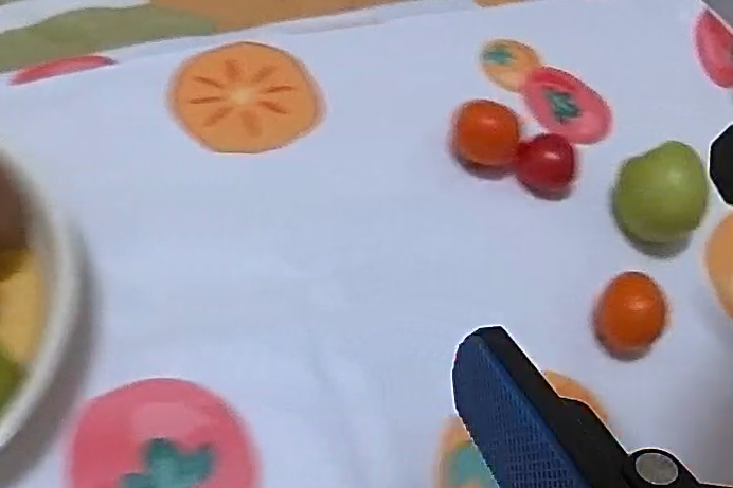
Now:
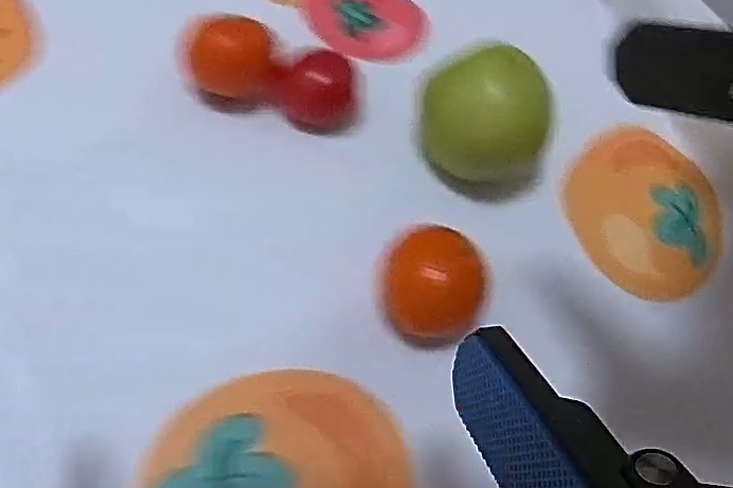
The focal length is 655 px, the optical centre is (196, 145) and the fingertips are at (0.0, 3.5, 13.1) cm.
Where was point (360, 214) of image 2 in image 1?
[576, 261]
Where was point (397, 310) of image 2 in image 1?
[611, 333]
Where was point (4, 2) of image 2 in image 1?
[280, 60]
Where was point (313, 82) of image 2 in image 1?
[548, 159]
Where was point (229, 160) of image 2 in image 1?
[485, 214]
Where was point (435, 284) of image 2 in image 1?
[638, 315]
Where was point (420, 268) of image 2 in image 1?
[628, 303]
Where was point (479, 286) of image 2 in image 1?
[662, 318]
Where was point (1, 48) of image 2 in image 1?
[288, 101]
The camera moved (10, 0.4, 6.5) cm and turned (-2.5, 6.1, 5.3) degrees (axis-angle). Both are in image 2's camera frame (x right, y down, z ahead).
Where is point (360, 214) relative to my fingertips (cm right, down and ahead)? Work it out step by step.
Match in image 1: (576, 261)
Lens distortion: too large to triangulate
Depth by eye ≈ 23.6 cm
Right of the camera ≈ 6.1 cm
Down from the camera ≈ 2.5 cm
From the fingertips = (right, down, depth) − fingertips = (6.1, 2.5, 23.6) − (0.0, 3.5, 13.1) = (6.1, -1.0, 10.5) cm
Between the fingers? no
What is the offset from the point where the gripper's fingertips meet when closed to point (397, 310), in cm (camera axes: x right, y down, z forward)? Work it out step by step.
Match in image 1: (611, 333)
Lens distortion: too large to triangulate
Depth by eye ≈ 19.3 cm
Right of the camera ≈ 6.3 cm
Down from the camera ≈ 5.2 cm
From the fingertips = (right, down, depth) − fingertips = (6.3, 5.2, 19.3) − (0.0, 3.5, 13.1) = (6.3, 1.7, 6.2) cm
Between the fingers? no
